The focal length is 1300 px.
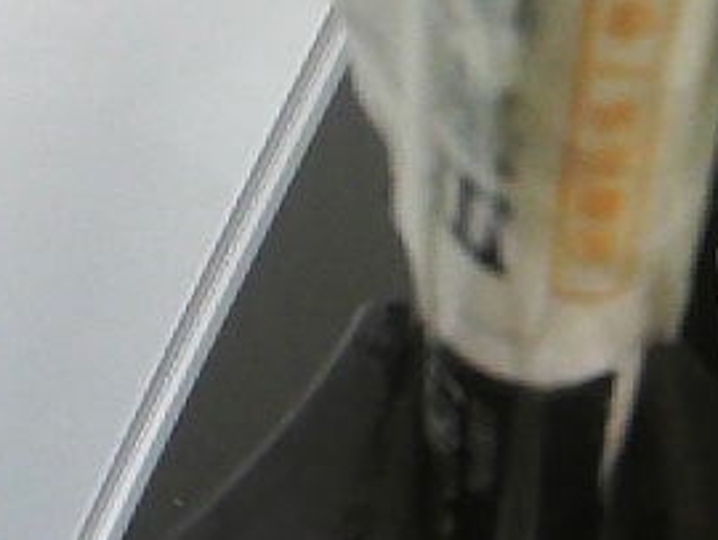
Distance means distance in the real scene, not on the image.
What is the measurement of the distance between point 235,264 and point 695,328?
685 millimetres

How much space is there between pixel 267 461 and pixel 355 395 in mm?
11

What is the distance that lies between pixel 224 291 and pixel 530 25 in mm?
287

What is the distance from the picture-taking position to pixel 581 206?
9.0cm

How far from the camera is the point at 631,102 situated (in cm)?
8.4

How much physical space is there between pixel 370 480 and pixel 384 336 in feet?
0.079

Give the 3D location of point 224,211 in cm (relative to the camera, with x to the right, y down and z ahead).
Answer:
(-3.5, -1.6, 35.4)

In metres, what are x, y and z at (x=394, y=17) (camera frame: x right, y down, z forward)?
(0.002, -0.017, 0.087)

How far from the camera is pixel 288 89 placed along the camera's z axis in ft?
1.129

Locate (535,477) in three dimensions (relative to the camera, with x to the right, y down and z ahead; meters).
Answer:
(0.014, 0.016, 0.106)

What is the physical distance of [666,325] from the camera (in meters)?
0.107

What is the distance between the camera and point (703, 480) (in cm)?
8.9

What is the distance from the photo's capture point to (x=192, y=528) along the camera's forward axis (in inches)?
3.41

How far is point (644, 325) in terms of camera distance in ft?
0.333

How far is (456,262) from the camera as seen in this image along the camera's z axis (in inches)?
3.81

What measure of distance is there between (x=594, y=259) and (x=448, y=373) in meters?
0.017

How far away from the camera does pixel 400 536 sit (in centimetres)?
9.9
